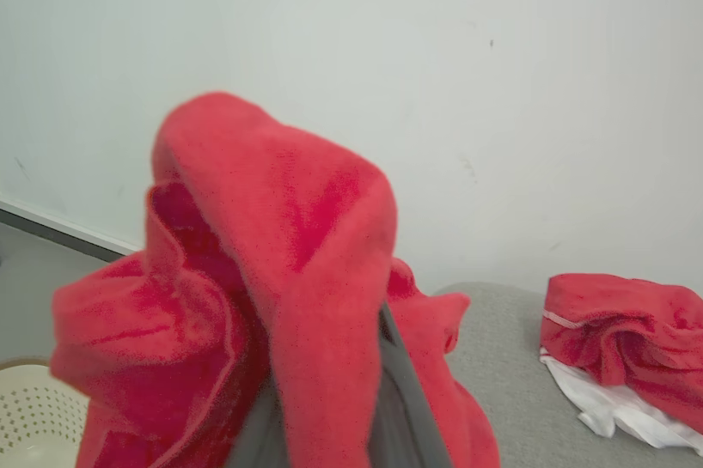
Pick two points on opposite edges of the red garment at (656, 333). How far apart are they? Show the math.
Actual span ≈ 9.6 cm
Edge pixels: (630, 388), (679, 287)
Apparent span = sqrt((679 - 630)^2 + (388 - 287)^2) = 112 px
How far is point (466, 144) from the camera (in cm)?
59.3
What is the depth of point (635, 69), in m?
0.487
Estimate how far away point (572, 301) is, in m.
0.368
